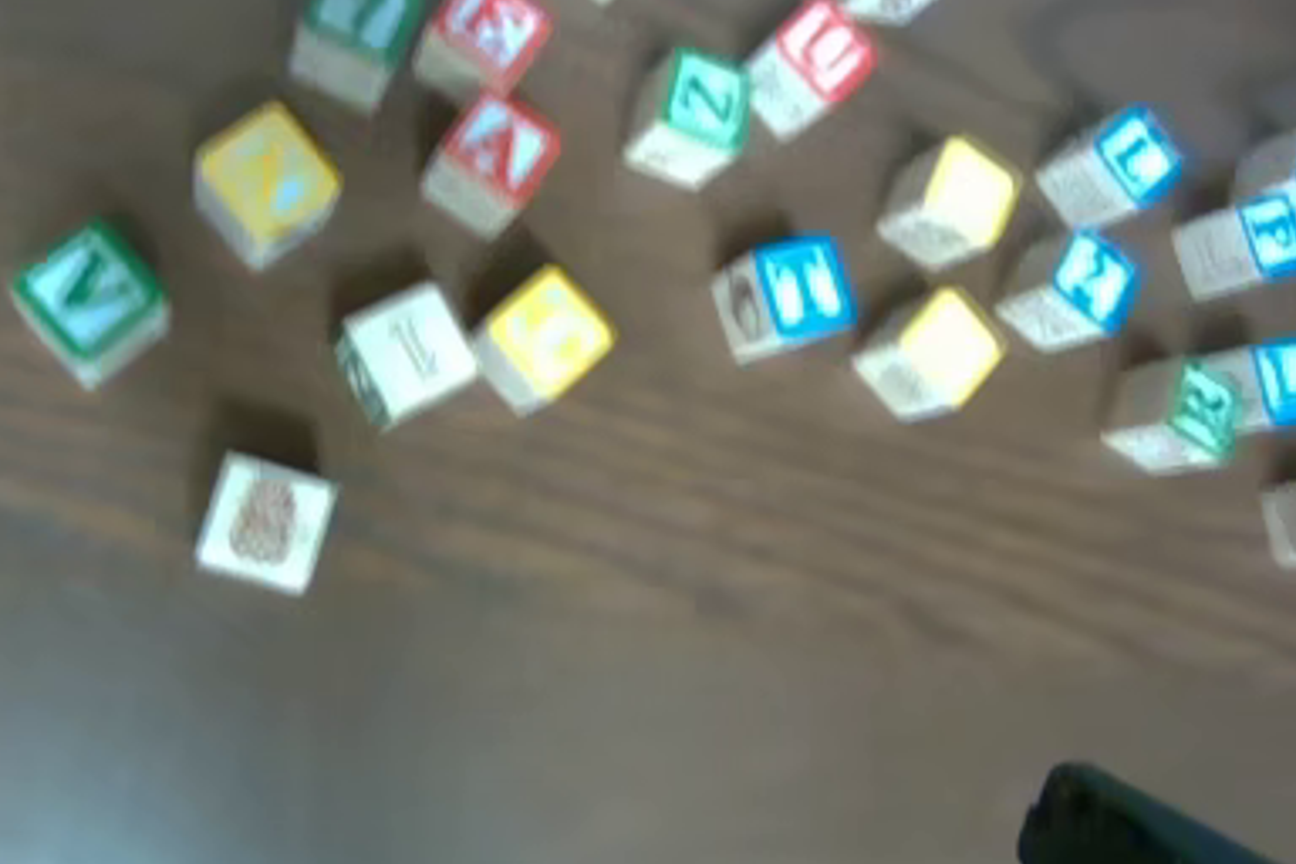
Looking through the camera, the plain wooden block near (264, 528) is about 29.9 cm away.
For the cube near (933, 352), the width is 4.4 cm.
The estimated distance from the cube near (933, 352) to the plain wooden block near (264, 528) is 22.8 cm.
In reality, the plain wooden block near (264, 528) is 3.1 cm wide.
